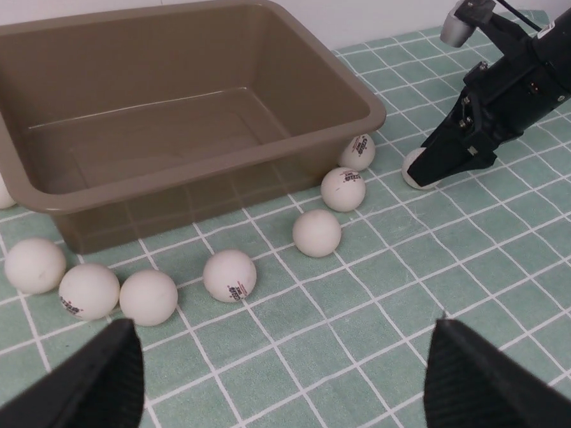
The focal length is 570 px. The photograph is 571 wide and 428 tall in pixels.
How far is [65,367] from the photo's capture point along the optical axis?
9.3 centimetres

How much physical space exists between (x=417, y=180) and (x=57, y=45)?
356 mm

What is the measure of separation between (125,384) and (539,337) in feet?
1.438

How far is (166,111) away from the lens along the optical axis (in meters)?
0.602

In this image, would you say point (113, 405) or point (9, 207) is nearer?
point (113, 405)

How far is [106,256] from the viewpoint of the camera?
17.92 inches

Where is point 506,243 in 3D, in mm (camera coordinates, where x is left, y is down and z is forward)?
(-206, 28, 542)

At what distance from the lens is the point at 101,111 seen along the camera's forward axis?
58.0cm

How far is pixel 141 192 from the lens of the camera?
388mm

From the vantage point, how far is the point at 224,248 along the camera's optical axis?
480mm

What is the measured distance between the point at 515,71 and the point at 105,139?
37.2cm

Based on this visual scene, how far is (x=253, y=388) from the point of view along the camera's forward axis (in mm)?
396

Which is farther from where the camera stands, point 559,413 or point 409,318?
point 409,318

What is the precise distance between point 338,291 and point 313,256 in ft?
0.121

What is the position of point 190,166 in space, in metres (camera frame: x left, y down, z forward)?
(0.068, -0.034, 0.413)

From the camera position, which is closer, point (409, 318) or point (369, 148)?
point (409, 318)

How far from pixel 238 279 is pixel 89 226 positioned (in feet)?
0.377

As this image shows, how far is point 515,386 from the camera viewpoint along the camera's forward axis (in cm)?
8.8

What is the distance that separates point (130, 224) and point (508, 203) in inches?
14.67

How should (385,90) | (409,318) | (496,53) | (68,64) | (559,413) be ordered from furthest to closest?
(496,53)
(385,90)
(68,64)
(409,318)
(559,413)

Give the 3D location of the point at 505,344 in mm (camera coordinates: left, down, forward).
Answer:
(-173, 103, 458)

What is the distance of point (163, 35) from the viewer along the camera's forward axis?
0.568 meters

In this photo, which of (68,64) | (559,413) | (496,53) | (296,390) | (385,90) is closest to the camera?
(559,413)
